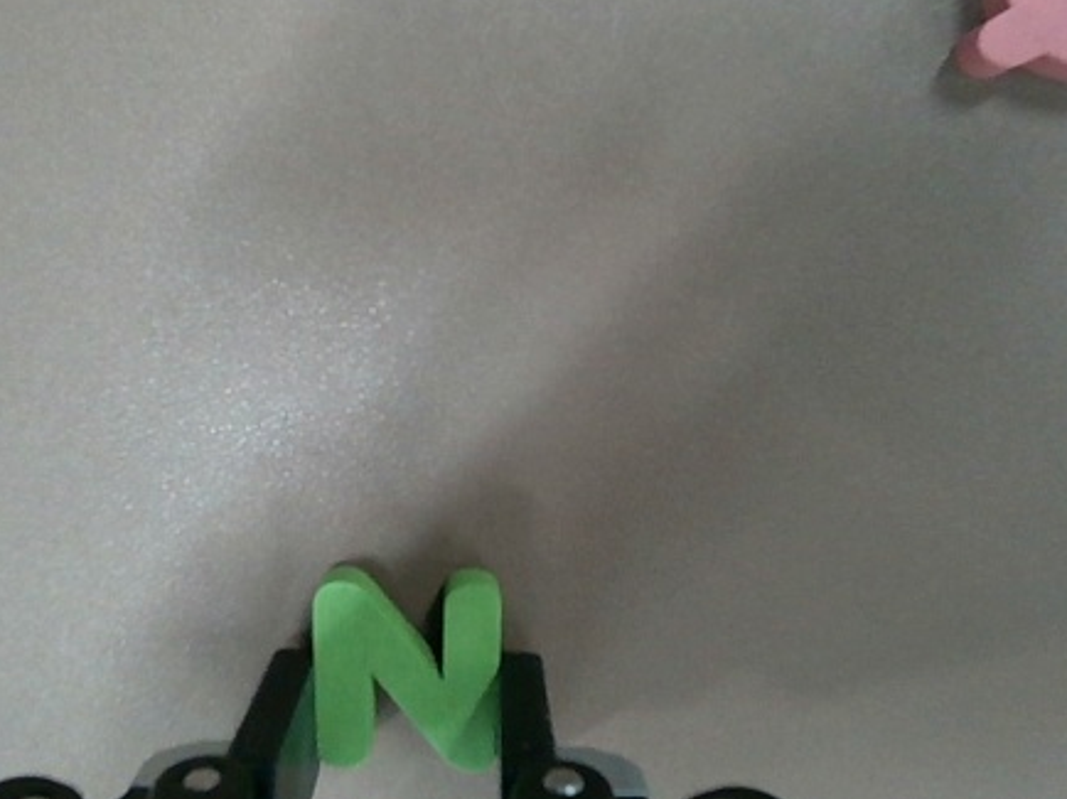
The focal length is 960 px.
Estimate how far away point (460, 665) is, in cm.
15.1
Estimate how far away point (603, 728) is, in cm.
16.0
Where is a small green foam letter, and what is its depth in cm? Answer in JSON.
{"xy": [367, 645], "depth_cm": 15.0}
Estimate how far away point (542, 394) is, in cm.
15.2
